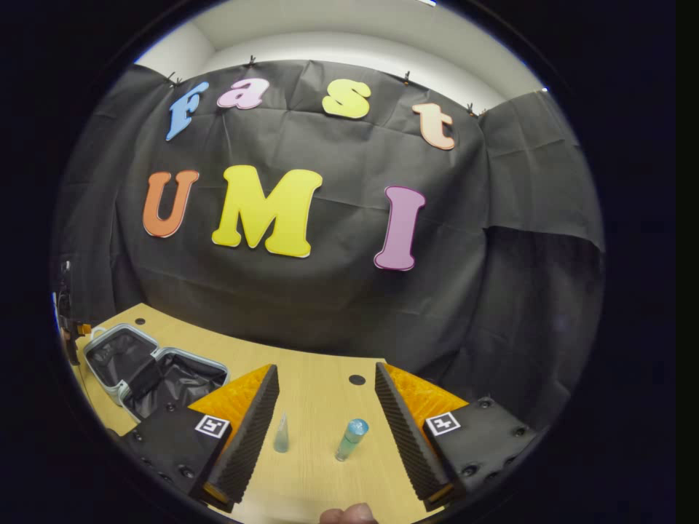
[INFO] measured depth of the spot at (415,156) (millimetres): 859
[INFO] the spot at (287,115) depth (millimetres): 774
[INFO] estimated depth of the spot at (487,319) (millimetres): 903
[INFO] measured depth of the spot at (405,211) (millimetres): 845
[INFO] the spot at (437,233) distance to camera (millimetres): 895
